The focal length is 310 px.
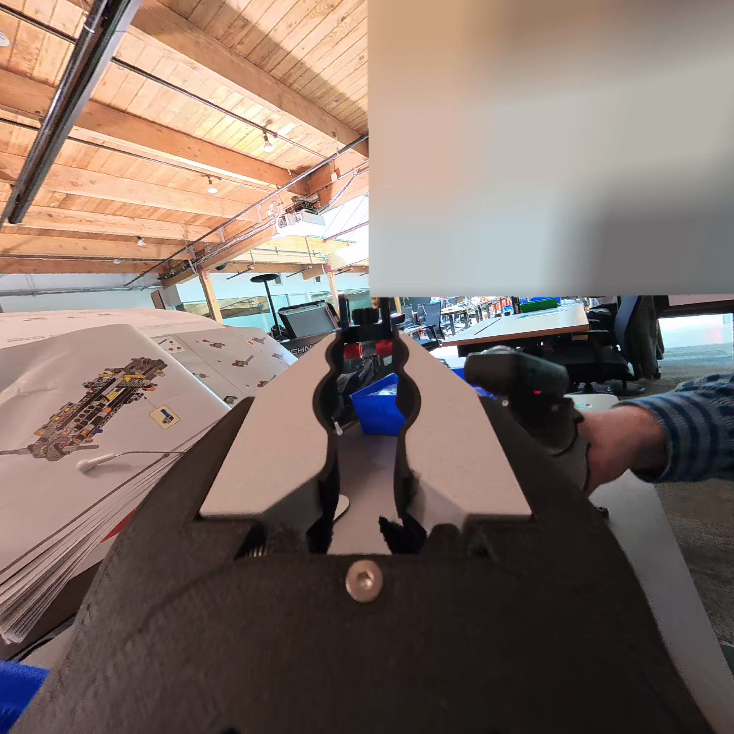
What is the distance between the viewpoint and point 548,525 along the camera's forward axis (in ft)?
0.199

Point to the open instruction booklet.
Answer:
(99,405)

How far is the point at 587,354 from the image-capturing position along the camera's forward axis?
196.4 cm

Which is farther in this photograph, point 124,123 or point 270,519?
point 124,123

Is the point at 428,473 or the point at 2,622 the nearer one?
the point at 428,473

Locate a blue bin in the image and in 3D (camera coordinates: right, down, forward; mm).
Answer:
(377, 409), at (24, 97, 708)

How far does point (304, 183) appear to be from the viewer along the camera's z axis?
16.399ft

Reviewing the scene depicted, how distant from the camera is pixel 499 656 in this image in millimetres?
42

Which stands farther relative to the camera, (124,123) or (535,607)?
(124,123)

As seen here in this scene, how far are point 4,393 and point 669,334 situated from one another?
202.88 inches

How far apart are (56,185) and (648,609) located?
542.3 centimetres

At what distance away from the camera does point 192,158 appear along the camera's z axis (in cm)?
354.3

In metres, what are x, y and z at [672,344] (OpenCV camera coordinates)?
(3.309, -0.242, 3.334)

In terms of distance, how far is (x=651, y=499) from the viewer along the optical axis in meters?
0.365

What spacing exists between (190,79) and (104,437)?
391.2 cm

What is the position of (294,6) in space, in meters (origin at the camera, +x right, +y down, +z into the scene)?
(-0.562, -2.784, 2.377)

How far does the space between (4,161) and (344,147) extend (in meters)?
3.535

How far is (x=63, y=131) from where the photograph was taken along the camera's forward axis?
8.249 ft

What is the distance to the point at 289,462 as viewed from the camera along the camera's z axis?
73mm
